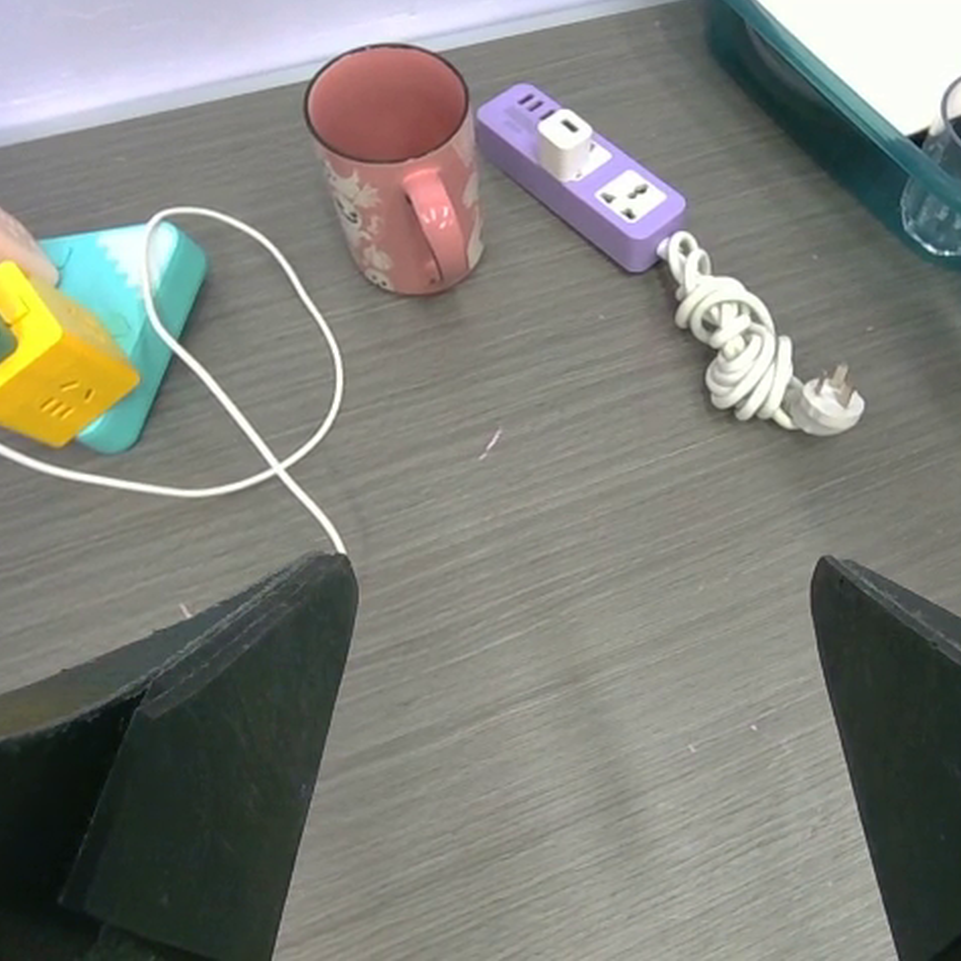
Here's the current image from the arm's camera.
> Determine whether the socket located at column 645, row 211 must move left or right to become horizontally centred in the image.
left
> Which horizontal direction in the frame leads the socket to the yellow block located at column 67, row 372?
left
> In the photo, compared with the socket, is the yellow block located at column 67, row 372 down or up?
down
